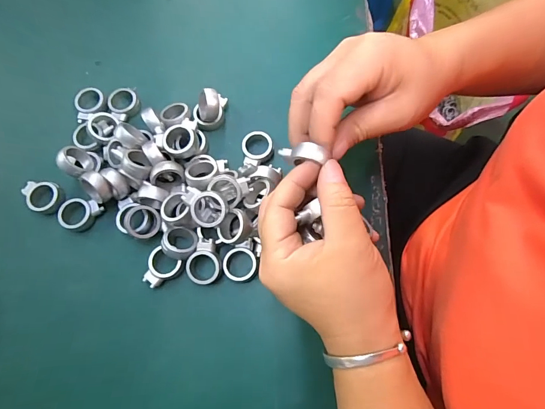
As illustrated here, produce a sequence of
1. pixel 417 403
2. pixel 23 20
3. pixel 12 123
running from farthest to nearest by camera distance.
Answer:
pixel 23 20, pixel 12 123, pixel 417 403

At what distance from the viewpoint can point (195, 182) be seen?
0.856 feet

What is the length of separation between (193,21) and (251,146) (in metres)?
0.151

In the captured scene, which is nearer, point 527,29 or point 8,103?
point 527,29

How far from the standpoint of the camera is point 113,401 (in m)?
0.243

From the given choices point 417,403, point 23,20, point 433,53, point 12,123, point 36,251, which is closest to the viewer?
point 417,403

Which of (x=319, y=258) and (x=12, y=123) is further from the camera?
(x=12, y=123)

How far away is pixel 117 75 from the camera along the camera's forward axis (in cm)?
32.7

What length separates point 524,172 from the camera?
0.201 meters

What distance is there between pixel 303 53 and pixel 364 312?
24.8cm

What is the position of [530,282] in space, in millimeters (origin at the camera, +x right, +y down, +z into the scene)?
(129, 39, 169)

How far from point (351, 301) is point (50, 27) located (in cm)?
38.2

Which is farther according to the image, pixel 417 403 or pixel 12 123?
pixel 12 123

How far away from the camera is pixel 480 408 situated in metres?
0.166

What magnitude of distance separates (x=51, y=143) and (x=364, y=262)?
289 mm

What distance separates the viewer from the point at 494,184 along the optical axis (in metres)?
0.223

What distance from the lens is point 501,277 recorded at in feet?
0.610

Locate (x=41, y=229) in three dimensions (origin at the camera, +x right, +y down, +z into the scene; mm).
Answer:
(-190, 20, 288)

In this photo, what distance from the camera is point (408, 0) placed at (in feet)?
2.027

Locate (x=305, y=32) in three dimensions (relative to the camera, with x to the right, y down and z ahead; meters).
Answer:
(0.033, -0.168, 0.335)

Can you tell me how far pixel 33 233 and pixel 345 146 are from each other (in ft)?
0.849

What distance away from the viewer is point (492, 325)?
178 millimetres

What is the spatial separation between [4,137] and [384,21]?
1195 mm
